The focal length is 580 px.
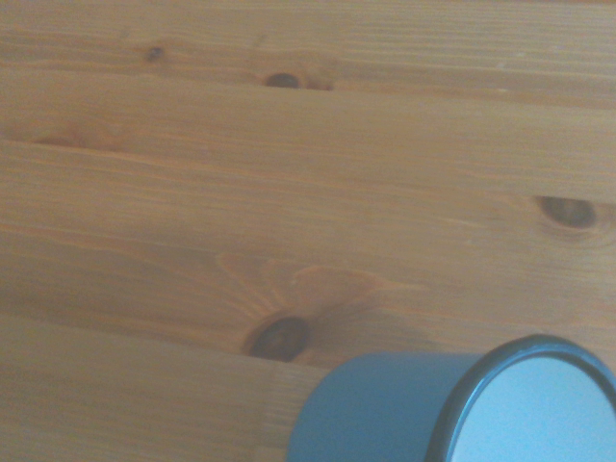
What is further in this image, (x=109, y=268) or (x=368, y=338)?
(x=109, y=268)

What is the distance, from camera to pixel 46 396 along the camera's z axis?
273 millimetres

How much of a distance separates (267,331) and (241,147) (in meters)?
0.098

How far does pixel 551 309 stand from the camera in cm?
25.5

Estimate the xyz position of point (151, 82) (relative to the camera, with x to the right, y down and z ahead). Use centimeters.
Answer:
(-8.6, -8.7, 32.8)

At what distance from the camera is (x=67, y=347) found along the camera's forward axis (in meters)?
0.280

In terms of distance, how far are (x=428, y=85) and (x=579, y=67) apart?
7.2 cm

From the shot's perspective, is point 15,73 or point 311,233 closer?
point 311,233

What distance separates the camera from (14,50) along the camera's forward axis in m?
0.353

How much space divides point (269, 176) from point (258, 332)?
8.0cm

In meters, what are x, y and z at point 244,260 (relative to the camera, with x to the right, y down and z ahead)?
(-0.029, 0.011, 0.283)

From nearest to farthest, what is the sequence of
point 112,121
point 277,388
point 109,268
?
point 277,388
point 109,268
point 112,121

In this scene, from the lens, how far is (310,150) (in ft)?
0.974

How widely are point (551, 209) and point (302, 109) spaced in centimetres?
13.2

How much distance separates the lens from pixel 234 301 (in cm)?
27.6

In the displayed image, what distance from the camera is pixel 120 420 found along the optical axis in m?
0.264

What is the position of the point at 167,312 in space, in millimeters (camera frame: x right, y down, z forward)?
(-66, 36, 279)

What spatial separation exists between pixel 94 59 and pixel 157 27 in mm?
41

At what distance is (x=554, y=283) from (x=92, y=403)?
0.214 metres

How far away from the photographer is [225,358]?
0.268 metres

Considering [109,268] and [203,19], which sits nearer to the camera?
[109,268]

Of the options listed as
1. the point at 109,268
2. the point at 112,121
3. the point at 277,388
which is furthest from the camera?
the point at 112,121

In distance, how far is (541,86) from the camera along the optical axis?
0.287 meters
